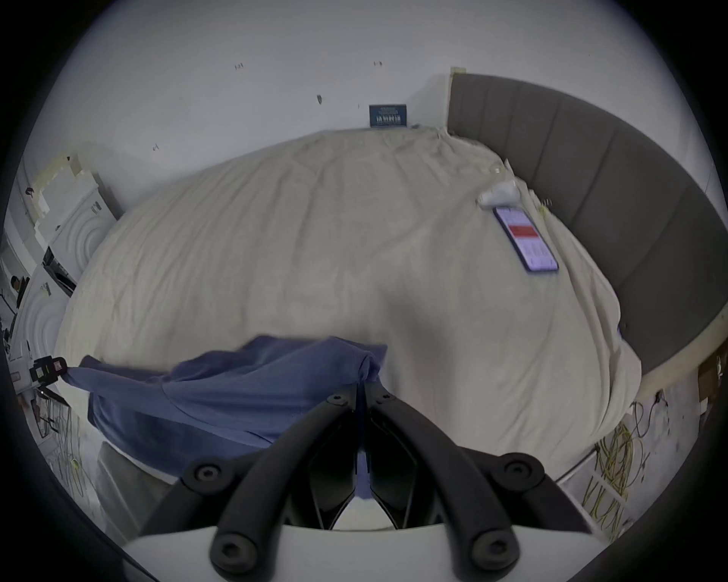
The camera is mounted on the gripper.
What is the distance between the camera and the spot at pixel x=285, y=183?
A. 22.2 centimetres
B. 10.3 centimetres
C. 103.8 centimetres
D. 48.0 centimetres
D
